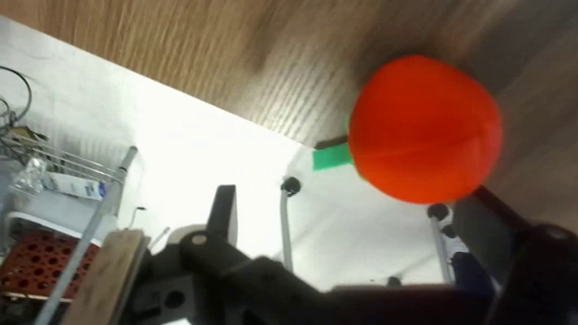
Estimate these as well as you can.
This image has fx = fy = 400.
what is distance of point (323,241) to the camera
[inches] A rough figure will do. It's roughly 55 inches from the lens.
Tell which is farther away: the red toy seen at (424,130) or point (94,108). point (94,108)
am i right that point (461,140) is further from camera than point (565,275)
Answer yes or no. Yes.
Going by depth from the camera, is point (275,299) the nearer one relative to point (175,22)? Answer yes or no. Yes.
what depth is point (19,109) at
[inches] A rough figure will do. It's about 44 inches away.
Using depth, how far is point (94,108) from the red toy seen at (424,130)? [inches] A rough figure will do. Roughly 44 inches in a straight line.
